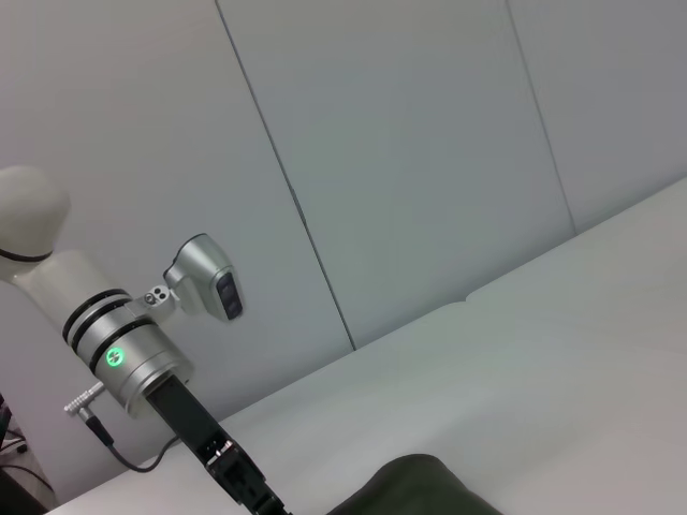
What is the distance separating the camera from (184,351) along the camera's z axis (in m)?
0.81

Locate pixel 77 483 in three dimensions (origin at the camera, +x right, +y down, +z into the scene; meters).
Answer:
(-0.327, 0.269, 0.789)

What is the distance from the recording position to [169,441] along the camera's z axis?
0.81m

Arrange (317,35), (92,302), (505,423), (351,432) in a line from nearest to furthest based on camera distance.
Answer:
(92,302) < (505,423) < (351,432) < (317,35)

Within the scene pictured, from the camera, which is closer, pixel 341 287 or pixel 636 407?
pixel 636 407

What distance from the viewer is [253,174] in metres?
0.82

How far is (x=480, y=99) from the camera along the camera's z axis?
91.2 cm

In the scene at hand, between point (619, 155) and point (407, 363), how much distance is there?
1.664 feet

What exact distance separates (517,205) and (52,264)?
66.4 cm

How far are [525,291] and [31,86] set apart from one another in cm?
62.8

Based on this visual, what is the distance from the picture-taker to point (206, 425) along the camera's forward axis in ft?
1.43

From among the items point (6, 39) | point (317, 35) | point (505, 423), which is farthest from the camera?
point (317, 35)

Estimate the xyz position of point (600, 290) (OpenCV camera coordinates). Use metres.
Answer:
(0.282, 0.034, 0.738)

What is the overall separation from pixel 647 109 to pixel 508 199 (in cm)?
27.7

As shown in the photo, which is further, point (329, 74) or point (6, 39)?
point (329, 74)

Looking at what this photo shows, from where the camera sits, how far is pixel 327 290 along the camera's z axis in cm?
86.2

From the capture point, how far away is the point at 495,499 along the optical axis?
45.8cm

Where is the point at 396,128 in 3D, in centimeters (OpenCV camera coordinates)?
(6.3, -17.8, 87.5)

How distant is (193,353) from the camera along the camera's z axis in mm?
812

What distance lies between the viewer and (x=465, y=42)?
898 millimetres

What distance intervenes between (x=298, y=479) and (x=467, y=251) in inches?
17.57

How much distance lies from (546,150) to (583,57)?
14.8 cm
